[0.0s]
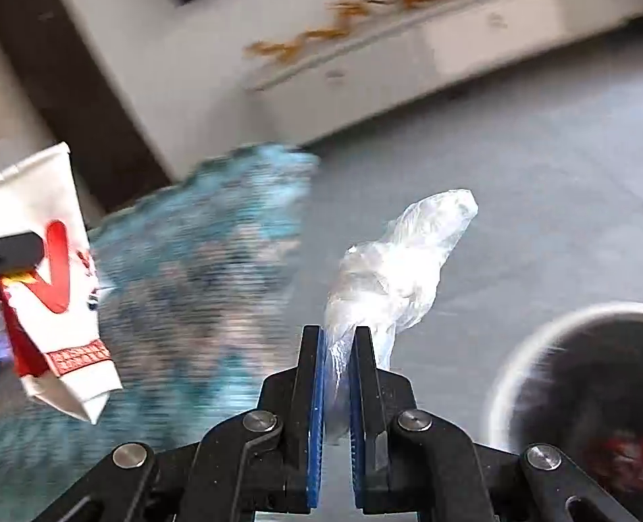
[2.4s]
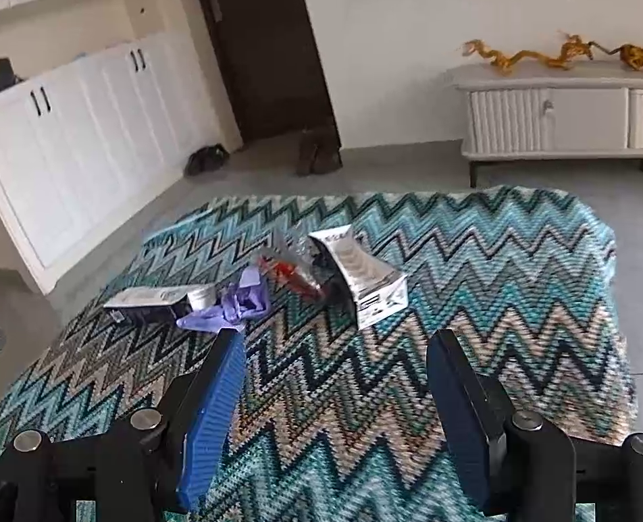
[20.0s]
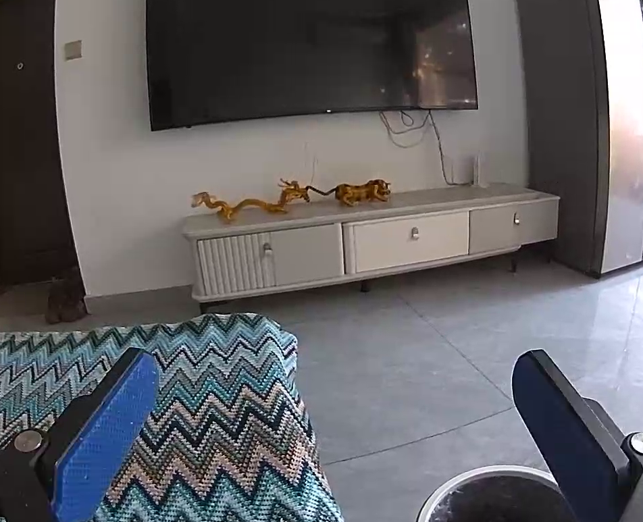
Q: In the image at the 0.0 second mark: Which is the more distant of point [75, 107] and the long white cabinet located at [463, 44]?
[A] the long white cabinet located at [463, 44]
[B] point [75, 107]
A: [B] point [75, 107]
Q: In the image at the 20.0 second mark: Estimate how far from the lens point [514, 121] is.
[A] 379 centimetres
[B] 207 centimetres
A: [B] 207 centimetres
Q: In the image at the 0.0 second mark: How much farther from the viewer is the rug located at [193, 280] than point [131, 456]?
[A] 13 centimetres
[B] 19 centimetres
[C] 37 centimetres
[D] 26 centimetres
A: [D] 26 centimetres
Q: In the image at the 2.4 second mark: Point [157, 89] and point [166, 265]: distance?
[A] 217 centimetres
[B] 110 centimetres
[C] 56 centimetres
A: [A] 217 centimetres
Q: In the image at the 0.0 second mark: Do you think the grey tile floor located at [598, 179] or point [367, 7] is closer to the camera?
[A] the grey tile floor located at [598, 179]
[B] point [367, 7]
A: [A] the grey tile floor located at [598, 179]
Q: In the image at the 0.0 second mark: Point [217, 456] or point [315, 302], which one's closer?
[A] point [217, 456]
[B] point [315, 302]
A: [A] point [217, 456]
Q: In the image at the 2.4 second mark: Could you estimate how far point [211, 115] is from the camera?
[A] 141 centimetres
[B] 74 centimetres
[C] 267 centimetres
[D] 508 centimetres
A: [C] 267 centimetres
